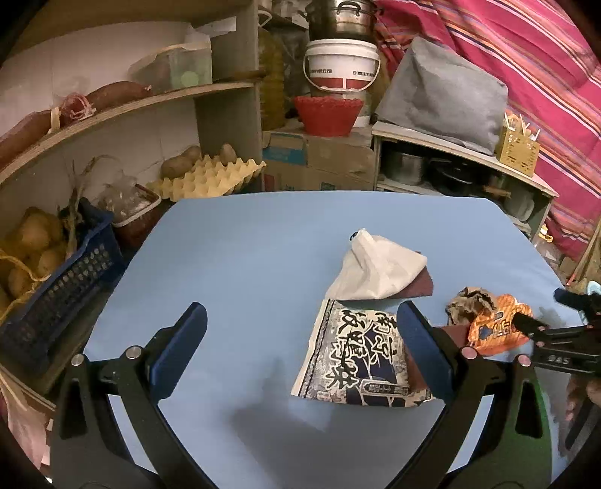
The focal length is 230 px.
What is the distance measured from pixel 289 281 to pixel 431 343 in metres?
0.19

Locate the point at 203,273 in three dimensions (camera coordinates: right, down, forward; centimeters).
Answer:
(-12.0, 4.1, 26.5)

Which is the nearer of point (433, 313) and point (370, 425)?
point (370, 425)

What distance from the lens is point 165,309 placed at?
0.22 m

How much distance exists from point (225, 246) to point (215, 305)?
96mm

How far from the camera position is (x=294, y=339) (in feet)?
0.66

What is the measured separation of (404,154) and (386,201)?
0.48 meters

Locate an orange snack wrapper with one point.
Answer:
[496, 331]

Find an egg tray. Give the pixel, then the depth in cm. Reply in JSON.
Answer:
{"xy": [207, 177], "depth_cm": 61.6}

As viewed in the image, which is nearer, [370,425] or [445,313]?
[370,425]

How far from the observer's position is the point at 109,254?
31.5 centimetres

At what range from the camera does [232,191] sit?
0.58 meters

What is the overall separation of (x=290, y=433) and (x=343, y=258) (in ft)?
0.63

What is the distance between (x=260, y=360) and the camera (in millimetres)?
182

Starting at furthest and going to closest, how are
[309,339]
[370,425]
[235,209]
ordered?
[235,209] → [309,339] → [370,425]

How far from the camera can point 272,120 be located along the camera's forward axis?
2.472ft

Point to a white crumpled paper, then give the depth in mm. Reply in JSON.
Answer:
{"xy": [376, 267], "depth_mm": 221}

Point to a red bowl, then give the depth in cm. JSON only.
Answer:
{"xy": [327, 113], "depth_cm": 62.3}

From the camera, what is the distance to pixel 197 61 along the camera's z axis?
0.40 m

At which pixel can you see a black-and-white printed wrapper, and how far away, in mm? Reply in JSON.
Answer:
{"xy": [353, 354], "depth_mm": 168}

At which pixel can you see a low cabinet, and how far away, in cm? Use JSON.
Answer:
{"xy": [451, 166], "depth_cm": 70.1}

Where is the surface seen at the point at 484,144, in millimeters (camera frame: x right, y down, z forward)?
(641, -332, 567)

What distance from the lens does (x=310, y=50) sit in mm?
687
